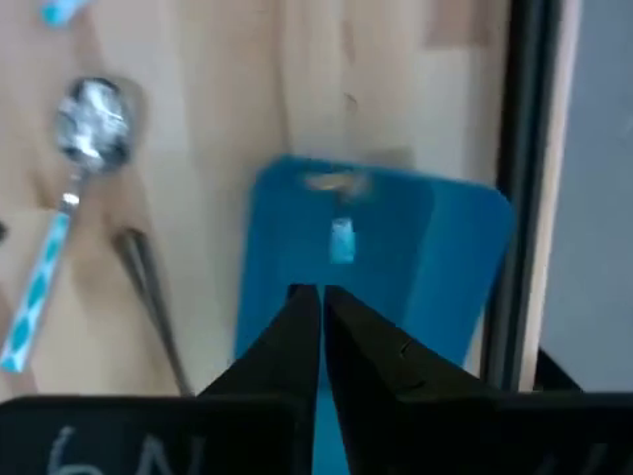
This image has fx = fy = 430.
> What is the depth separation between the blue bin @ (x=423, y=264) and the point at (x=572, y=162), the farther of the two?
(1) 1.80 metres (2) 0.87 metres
2
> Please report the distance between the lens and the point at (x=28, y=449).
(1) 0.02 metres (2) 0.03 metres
2
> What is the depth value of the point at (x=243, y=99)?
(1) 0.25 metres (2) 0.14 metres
1
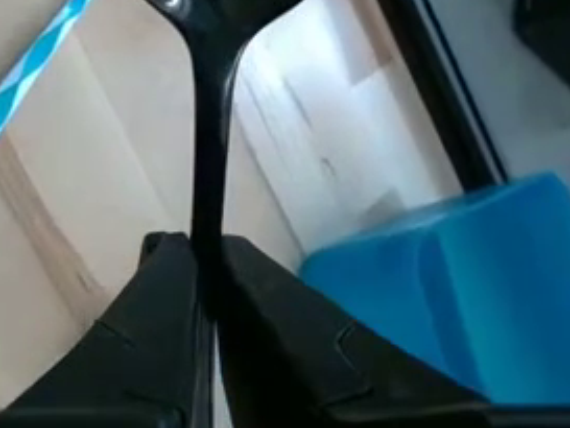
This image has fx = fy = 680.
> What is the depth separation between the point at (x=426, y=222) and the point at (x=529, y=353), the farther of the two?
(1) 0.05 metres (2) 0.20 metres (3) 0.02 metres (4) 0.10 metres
4
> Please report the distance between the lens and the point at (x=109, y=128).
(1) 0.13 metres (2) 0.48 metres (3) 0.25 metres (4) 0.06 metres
3
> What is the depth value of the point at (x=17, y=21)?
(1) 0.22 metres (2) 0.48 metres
1
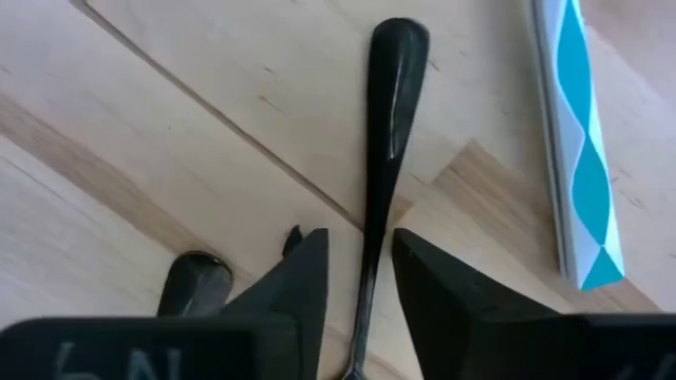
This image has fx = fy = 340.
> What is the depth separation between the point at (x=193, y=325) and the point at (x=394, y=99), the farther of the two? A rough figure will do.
0.06 metres.
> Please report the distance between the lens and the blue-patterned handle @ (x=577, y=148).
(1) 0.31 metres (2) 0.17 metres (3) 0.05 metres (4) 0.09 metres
4
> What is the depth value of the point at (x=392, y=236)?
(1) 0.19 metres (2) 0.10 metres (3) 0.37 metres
2
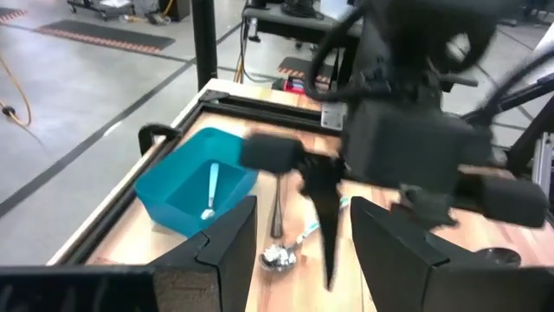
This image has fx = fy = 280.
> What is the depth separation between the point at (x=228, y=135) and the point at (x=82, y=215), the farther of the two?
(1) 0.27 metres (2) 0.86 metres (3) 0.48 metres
2
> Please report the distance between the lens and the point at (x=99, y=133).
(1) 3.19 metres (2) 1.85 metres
2
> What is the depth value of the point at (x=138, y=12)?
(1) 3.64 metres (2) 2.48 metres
1
